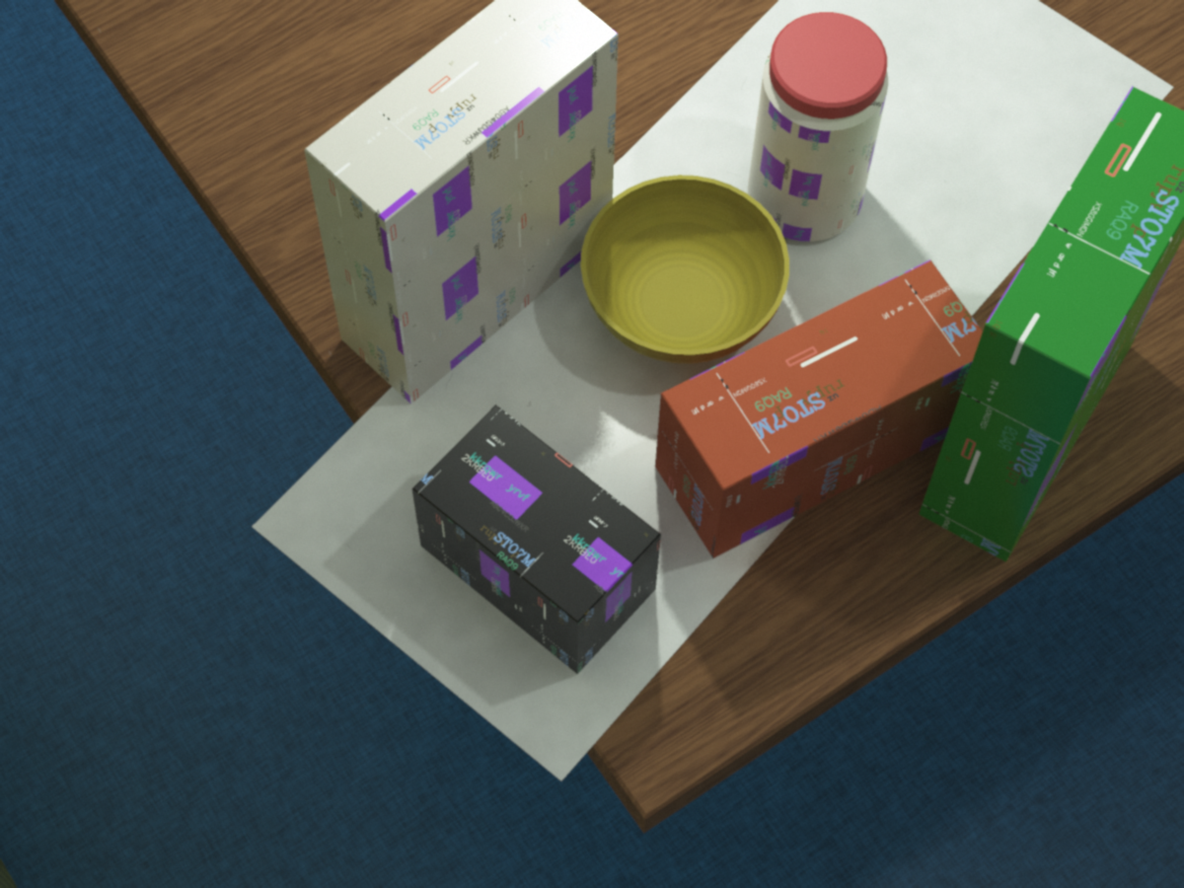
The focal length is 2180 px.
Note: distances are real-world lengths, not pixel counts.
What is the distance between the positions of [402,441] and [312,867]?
0.930 m

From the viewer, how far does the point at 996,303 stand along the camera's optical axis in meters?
1.306

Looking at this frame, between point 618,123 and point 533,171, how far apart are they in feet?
0.635

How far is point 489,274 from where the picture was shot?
4.036 ft

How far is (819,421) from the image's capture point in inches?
45.87

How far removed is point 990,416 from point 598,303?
264 mm

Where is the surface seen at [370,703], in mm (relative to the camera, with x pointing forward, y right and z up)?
(2155, -219, -258)

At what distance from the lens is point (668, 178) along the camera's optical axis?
128.6 centimetres

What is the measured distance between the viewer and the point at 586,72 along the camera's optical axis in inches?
45.17

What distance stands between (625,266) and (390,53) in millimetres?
220

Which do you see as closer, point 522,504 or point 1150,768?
point 522,504

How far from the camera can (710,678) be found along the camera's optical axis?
1199mm

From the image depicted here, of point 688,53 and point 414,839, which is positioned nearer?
point 688,53

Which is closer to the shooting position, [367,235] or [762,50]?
[367,235]

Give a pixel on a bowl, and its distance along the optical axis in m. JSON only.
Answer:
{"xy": [685, 268], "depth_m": 1.310}

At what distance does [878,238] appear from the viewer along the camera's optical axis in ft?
4.347

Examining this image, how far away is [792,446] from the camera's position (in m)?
1.159

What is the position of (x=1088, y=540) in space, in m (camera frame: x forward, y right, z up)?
(2.241, 0.512, -0.099)
